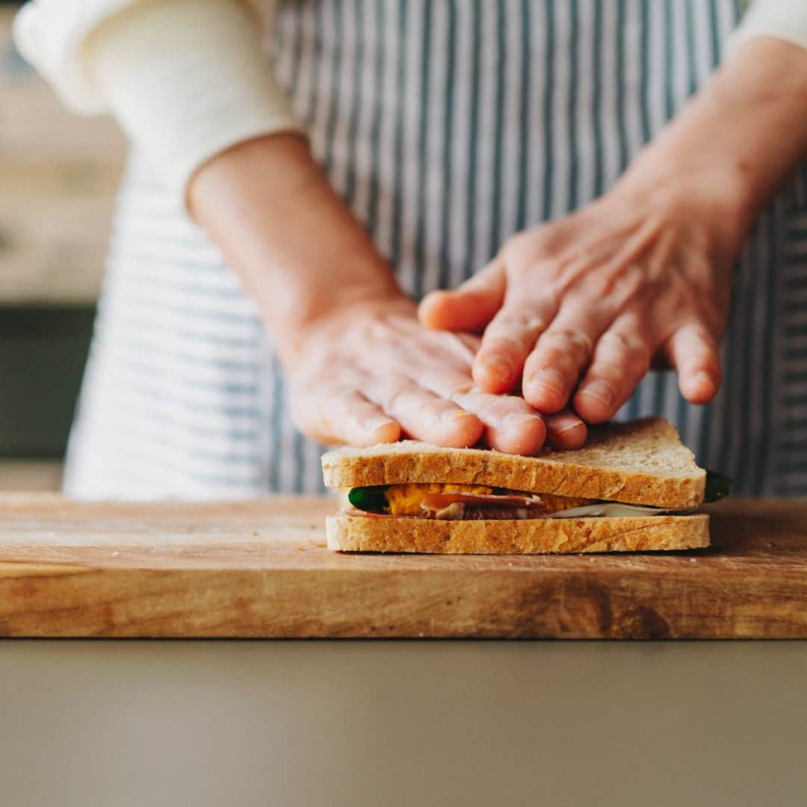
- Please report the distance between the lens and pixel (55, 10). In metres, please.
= 0.753
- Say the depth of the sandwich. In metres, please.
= 0.532
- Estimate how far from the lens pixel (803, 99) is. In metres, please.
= 0.735
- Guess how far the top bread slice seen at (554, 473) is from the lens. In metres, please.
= 0.530
